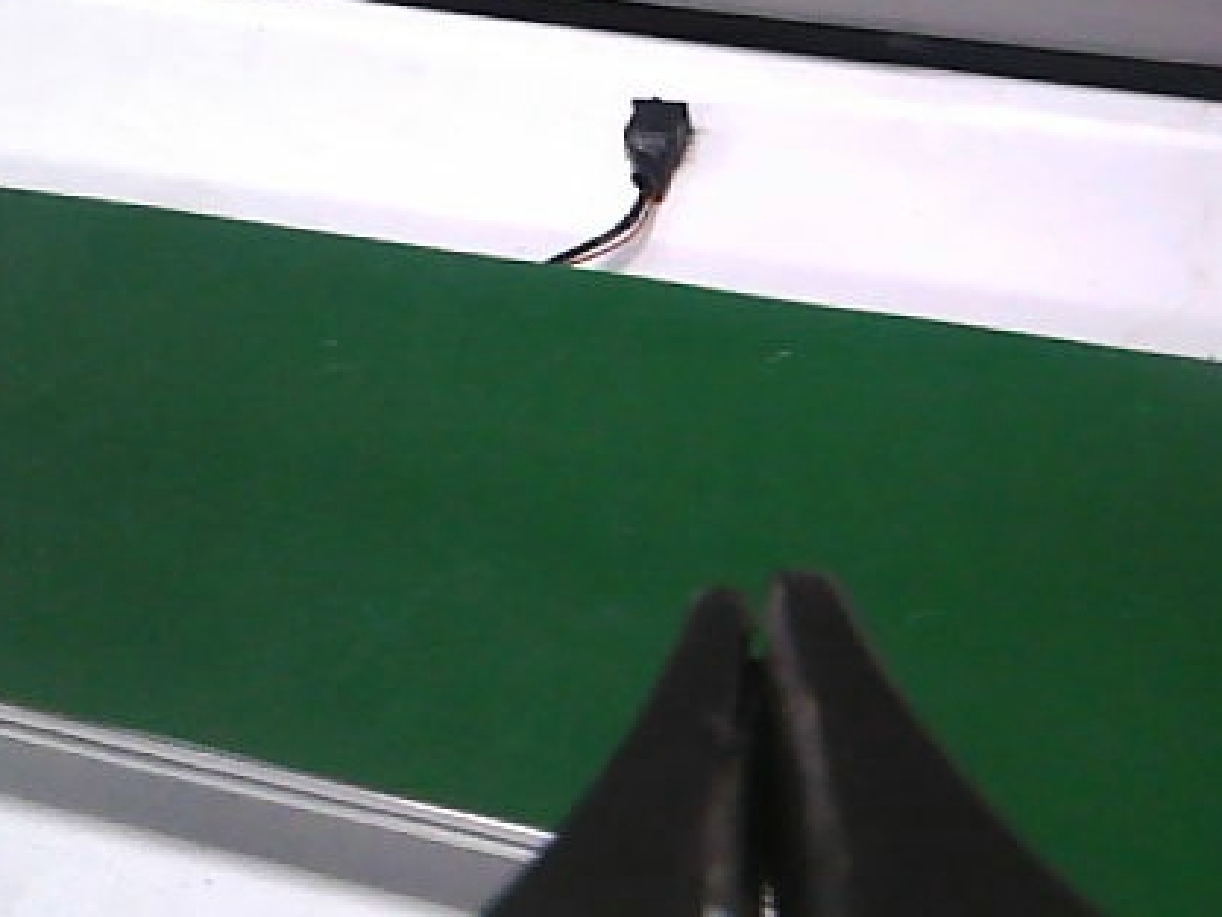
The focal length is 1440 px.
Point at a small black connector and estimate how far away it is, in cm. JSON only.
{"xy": [657, 133], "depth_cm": 50.4}
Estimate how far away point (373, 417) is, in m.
0.368
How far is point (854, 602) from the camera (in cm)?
32.2
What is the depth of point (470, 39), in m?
0.573
